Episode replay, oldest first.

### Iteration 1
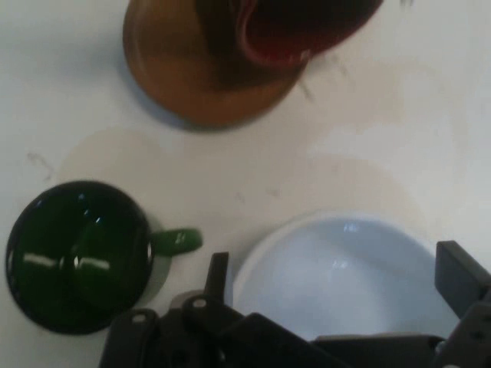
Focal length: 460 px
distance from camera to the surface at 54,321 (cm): 28.8

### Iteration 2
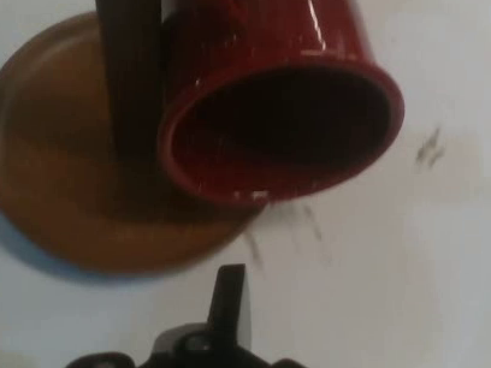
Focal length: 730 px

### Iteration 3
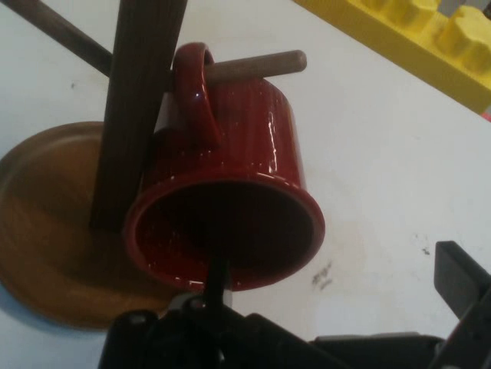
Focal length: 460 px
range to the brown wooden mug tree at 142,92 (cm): 20.2
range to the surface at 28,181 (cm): 29.6
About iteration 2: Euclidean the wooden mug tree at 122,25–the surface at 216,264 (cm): 13.2
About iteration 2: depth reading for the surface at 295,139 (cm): 34.1
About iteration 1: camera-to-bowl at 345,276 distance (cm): 33.7
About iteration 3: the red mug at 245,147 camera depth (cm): 21.2
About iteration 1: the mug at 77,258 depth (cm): 34.3
